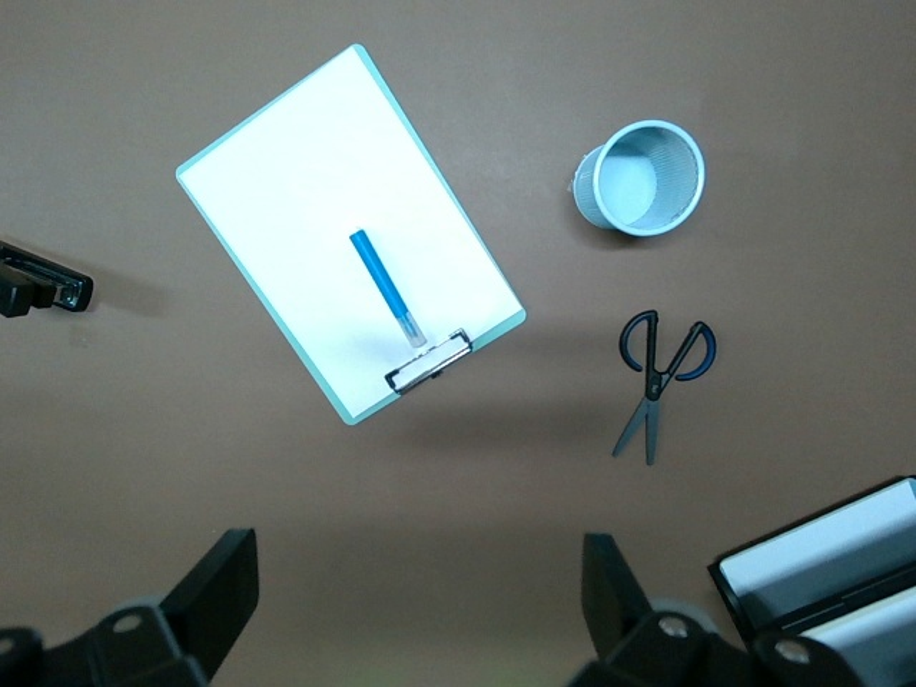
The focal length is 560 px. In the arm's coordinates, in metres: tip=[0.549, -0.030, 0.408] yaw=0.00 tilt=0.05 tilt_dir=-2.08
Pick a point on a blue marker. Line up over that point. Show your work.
Blue marker: at (364, 246)
Spot straight below the gripper: (456, 342)
Error right in the picture ≈ -0.087 m
Error up in the picture ≈ 0.095 m
Picture right, in the arm's axes = (cos(yaw), sin(yaw)) = (cos(0.00), sin(0.00)) = (1.000, 0.000)
Picture up, in the arm's axes = (-sin(yaw), cos(yaw)) = (0.000, 1.000)
Move = error right × picture right + error up × picture up = -0.087 × (1.000, 0.000) + 0.095 × (0.000, 1.000) = (-0.087, 0.095) m
Goal = tip + move = (0.549, -0.030) + (-0.087, 0.095) = (0.462, 0.065) m
Distance to move = √((-0.087)² + 0.095²) = 0.129 m
Lined up before moving (within 0.02 m)? 0.129 ≥ 0.02, so no
